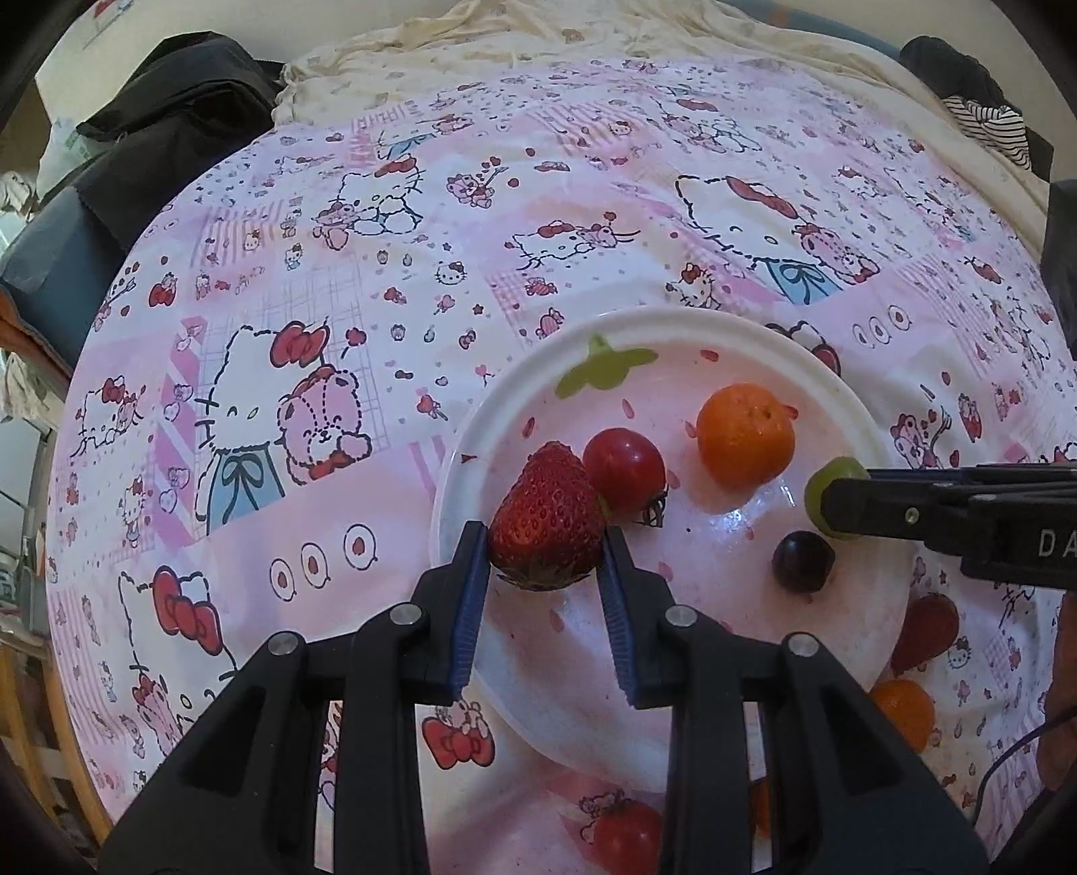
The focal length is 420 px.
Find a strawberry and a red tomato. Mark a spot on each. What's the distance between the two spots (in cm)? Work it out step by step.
Strawberry: at (549, 515), depth ~ 10.7 cm
Red tomato: at (624, 469), depth ~ 14.8 cm
Difference across the image ~ 2.9 cm
Depth difference = 14.8 - 10.7 = 4.1 cm
Distance = sqrt(difference across the image**2 + depth difference**2) = sqrt(2.9**2 + 4.1**2) = 5.0 cm
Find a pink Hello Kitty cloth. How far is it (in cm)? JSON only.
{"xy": [303, 376], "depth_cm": 18.3}
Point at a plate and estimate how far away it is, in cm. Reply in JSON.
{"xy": [673, 330], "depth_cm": 18.3}
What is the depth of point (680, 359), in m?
0.185
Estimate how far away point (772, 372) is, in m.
0.175
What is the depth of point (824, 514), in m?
0.129
